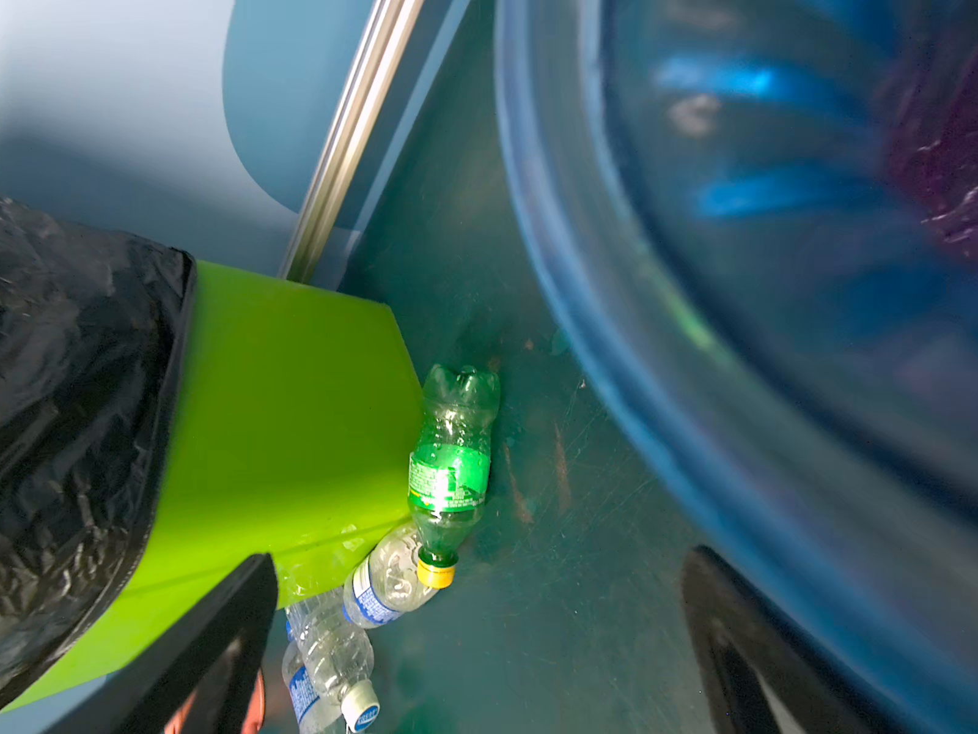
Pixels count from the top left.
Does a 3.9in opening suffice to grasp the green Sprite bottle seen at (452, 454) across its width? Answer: Yes
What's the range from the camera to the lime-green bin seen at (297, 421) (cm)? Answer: 30.7cm
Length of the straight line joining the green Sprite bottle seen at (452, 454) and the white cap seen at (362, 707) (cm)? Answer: 27.1cm
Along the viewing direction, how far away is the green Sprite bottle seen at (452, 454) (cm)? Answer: 30.0cm
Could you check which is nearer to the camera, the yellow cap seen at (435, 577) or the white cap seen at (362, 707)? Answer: The yellow cap
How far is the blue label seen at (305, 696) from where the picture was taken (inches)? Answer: 16.8in
